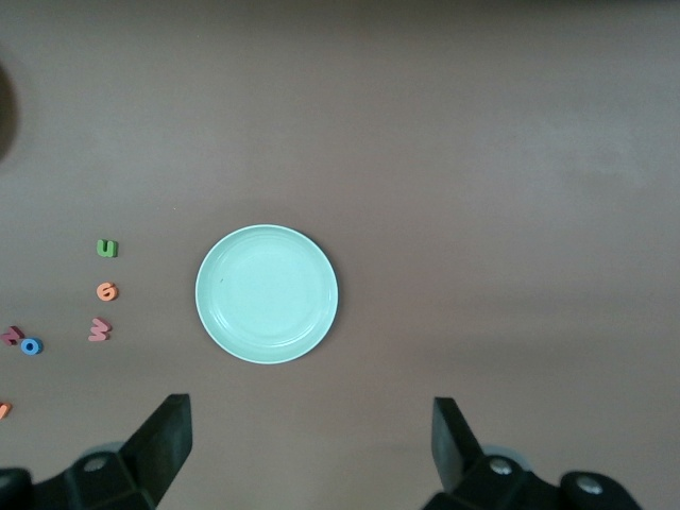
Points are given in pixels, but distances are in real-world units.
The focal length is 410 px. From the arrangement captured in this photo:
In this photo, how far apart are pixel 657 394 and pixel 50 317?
3.012ft

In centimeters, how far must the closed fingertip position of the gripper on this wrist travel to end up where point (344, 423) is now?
49.9

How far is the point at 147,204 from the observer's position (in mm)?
584

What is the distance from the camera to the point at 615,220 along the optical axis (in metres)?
0.586

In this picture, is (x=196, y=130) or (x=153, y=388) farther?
(x=153, y=388)

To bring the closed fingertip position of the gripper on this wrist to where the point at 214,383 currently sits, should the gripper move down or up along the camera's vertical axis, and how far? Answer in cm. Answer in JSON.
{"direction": "down", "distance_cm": 13.0}

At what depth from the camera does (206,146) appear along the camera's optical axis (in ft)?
1.881

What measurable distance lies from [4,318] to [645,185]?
0.952m

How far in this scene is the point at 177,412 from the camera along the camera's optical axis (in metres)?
0.136

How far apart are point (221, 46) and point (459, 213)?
402 mm

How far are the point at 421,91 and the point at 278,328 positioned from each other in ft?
1.280

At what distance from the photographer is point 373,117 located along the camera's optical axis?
569 millimetres

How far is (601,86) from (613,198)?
0.511ft

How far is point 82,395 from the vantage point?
0.619 m

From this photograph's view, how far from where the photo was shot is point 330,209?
0.585 meters

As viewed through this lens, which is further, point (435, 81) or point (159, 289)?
point (159, 289)

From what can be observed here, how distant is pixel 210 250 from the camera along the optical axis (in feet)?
1.849

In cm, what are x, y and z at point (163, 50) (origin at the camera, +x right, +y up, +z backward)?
(-24.6, 28.2, -55.7)

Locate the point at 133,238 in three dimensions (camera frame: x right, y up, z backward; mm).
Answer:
(-302, 26, -590)

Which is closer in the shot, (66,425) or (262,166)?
(262,166)

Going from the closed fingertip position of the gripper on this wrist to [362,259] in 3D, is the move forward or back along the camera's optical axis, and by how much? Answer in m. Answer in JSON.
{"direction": "forward", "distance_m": 0.429}

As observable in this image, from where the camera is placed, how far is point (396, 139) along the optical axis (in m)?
0.572

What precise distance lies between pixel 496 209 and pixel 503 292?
0.397 feet

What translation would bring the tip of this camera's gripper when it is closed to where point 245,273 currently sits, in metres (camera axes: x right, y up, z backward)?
(-0.128, 0.035, -0.426)

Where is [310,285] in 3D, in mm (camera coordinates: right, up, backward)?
(-46, -41, -591)
